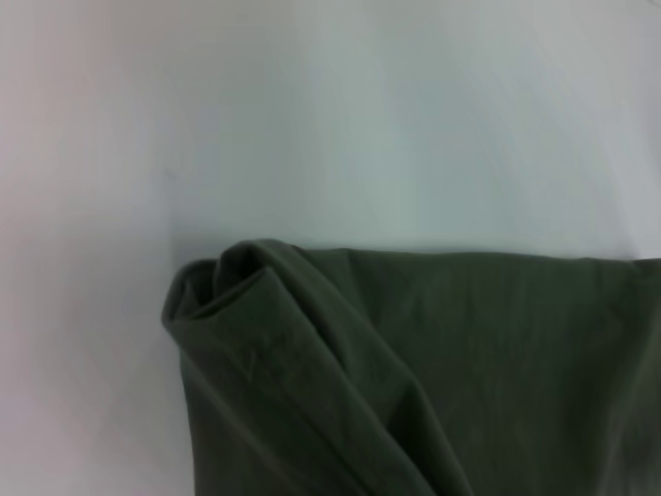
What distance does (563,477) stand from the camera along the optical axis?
1.158 ft

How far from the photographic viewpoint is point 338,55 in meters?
0.347

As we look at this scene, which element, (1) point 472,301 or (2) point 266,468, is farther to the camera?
(1) point 472,301

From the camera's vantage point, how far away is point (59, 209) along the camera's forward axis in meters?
0.236

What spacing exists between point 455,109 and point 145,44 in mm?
207

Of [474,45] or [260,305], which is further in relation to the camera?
[474,45]

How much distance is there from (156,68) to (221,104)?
0.032 meters

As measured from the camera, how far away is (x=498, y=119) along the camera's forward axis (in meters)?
0.431

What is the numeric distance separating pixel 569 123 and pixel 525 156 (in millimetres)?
79

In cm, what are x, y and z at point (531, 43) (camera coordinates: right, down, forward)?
(15.9, -15.9, 48.5)

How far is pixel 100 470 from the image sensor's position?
22.6 cm

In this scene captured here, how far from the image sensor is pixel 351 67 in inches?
13.85

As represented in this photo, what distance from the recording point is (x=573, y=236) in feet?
1.498

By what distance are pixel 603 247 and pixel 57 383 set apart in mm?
401

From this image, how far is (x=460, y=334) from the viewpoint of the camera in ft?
1.120

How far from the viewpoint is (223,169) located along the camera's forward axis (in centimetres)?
28.4

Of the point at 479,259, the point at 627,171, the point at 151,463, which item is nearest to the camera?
the point at 151,463

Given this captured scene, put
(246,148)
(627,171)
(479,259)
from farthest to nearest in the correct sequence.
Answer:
(627,171) → (479,259) → (246,148)

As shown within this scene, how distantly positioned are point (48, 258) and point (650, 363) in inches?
14.07

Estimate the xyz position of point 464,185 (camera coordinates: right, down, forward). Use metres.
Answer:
(0.087, -0.041, 0.390)

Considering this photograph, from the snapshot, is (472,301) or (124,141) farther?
(472,301)

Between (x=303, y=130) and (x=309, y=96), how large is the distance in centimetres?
2.1

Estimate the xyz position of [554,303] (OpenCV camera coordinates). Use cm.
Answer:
(14.2, 3.2, 39.0)
